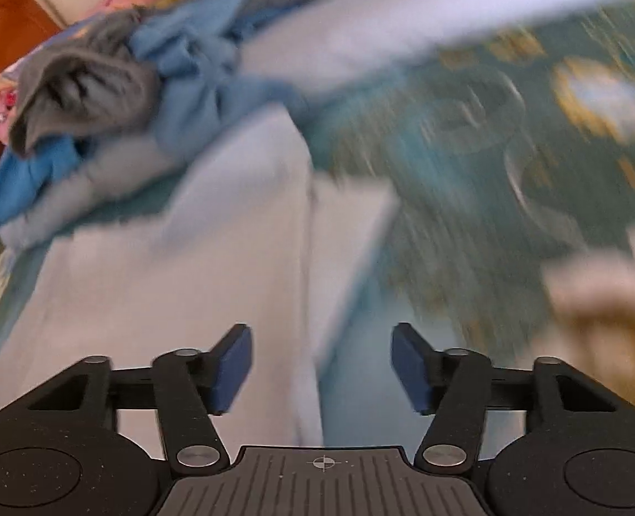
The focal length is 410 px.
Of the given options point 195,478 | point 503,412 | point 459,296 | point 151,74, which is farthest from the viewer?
point 151,74

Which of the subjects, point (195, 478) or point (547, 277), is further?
point (547, 277)

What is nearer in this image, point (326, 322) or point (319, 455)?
point (319, 455)

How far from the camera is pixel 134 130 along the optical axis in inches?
14.68

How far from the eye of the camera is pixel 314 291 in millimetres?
215

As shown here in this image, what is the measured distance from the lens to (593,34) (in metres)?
0.242

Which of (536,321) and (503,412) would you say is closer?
(503,412)

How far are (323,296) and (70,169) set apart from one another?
1.231ft

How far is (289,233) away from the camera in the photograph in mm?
241

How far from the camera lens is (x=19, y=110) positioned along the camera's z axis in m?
0.345

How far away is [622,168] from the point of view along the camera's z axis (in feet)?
0.569

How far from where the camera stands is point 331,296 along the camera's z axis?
0.212 meters

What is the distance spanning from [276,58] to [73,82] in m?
0.219

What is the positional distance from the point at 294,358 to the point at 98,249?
0.269 metres

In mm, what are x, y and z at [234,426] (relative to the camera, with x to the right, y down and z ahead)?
(-37, 75, 173)

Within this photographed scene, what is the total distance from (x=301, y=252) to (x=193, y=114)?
7.86 inches

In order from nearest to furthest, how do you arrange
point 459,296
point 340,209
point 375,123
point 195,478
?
point 195,478
point 459,296
point 340,209
point 375,123

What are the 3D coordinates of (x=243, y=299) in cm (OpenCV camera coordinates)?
(-4.0, 2.3, 22.2)

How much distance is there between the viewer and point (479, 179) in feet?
0.722

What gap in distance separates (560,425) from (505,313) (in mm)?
114

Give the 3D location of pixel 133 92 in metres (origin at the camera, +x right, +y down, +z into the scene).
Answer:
(-0.174, -0.153, 0.341)

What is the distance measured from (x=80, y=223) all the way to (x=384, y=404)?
462 mm

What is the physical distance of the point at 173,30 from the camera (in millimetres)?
373
